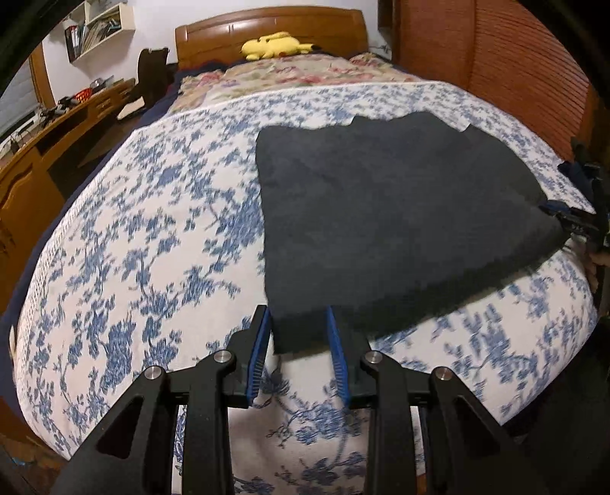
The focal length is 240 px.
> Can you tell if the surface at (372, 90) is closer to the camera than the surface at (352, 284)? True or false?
false
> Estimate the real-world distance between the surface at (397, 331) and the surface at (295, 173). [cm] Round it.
16
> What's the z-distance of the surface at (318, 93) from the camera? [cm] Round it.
54
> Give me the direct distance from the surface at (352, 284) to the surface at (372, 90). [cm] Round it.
68
